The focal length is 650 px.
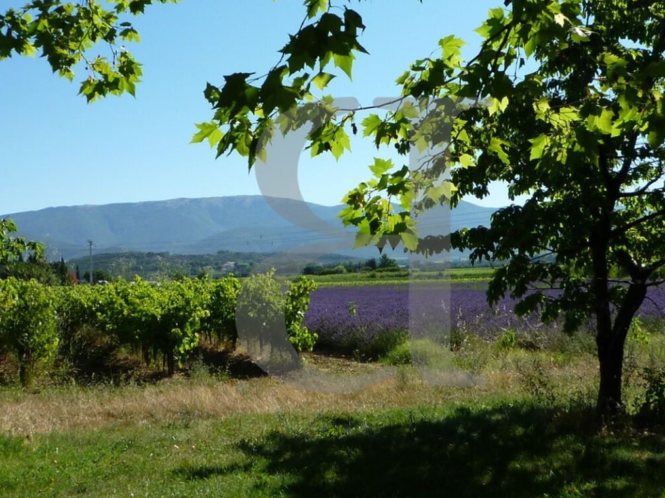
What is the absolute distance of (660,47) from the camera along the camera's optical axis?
4.27m

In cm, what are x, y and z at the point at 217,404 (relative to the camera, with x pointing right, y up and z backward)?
(-208, -285, -1207)

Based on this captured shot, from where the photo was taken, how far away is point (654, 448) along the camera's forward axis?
8.02 metres

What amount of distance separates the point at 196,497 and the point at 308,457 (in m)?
1.80

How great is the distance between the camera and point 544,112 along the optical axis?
412 cm

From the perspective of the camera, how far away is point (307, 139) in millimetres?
4067

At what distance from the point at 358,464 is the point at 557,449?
2528 mm

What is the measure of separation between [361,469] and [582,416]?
149 inches

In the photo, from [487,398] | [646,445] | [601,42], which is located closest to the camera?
[601,42]

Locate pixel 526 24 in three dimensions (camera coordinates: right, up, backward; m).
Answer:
(1.11, 1.28, -3.67)

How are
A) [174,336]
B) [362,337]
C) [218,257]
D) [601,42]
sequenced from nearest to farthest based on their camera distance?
[601,42] → [174,336] → [362,337] → [218,257]

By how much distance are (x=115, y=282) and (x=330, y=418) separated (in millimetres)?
15841

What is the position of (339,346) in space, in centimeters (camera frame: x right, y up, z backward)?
(26, -317, -2127)

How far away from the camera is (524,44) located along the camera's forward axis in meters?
3.80

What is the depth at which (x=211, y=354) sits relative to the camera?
19.1 m

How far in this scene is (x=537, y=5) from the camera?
11.5 ft

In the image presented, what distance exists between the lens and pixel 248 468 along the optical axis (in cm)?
806

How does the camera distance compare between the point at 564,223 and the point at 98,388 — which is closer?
the point at 564,223

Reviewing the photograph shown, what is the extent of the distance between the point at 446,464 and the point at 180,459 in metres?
3.48

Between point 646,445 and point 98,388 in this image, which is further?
point 98,388

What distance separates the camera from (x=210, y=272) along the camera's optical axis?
83.9 ft

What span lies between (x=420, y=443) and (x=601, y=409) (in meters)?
2.73

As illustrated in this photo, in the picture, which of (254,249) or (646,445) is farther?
(254,249)
